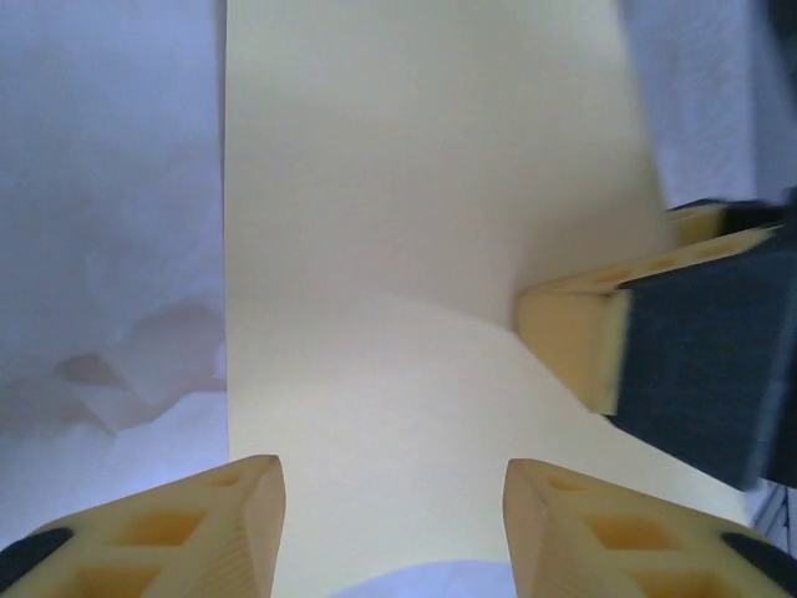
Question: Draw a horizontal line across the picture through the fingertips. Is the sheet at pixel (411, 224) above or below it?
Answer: above

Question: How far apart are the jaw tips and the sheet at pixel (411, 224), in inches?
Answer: 4 inches

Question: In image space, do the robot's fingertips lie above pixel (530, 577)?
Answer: yes

